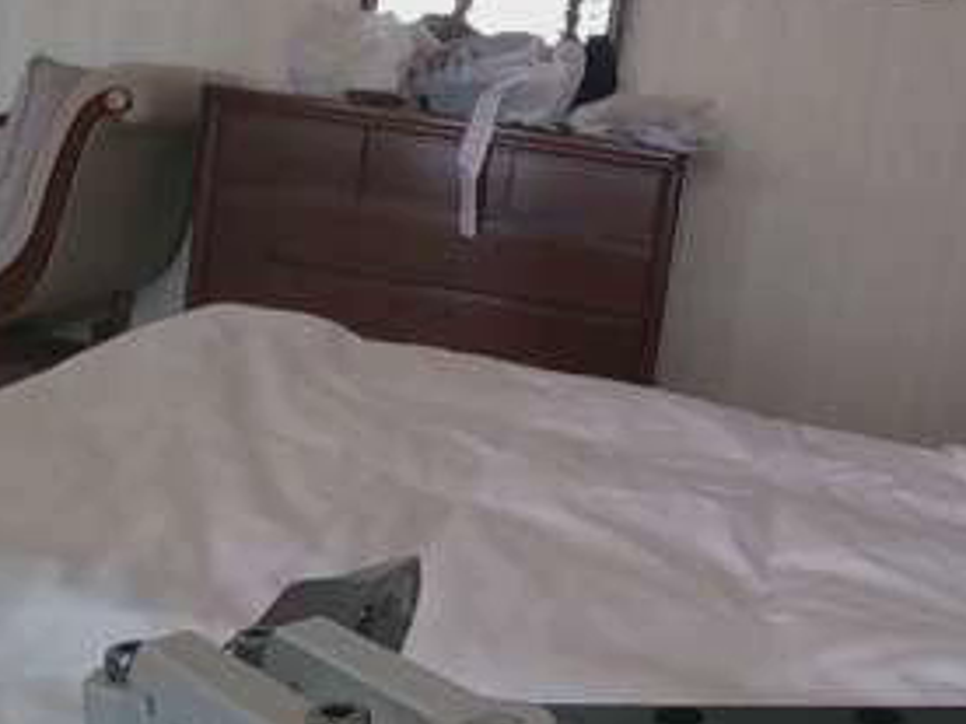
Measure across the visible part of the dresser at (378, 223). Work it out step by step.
Real size ≈ 115.3 cm
Endpoints: (196, 196), (667, 267)
Apparent size = √((667 − 196)² + (267 − 196)²) = 476 px
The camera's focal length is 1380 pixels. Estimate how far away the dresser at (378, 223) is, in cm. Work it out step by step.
Distance = focal length × real size ÷ apparent size = 1380 × 115.3 ÷ 476 = 334.3 cm
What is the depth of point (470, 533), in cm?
114.8
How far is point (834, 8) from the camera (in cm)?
369.0
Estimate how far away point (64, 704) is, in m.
0.741
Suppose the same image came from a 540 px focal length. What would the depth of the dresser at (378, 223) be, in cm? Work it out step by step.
Distance = focal length × real size ÷ apparent size = 540 × 115.3 ÷ 476 = 130.8 cm
